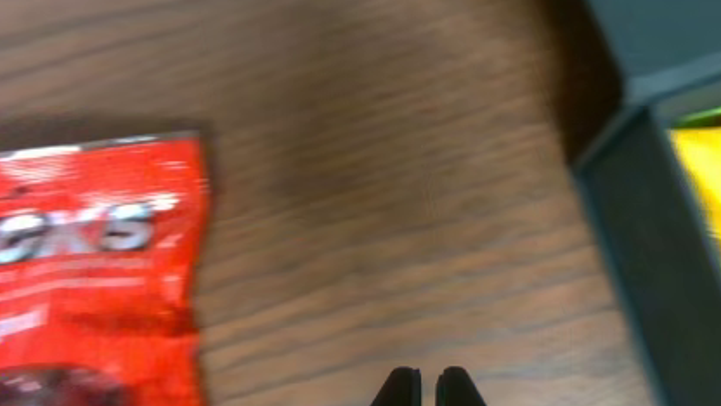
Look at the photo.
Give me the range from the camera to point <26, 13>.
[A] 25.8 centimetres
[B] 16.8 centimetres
A
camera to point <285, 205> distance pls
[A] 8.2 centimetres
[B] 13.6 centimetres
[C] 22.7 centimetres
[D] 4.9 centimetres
C
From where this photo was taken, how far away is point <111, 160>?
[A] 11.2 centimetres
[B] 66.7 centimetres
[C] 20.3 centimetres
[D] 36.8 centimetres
C
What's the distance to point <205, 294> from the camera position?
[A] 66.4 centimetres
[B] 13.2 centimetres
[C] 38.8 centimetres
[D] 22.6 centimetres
D
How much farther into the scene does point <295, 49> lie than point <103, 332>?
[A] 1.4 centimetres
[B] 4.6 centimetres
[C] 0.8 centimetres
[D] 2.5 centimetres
B
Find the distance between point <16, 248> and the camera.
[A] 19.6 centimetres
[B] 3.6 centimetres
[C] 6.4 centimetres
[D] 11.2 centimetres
A
